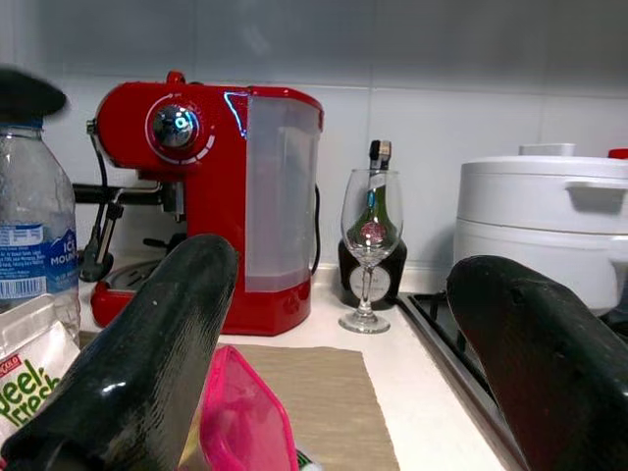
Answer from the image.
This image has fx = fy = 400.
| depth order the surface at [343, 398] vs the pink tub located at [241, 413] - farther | surface at [343, 398] |
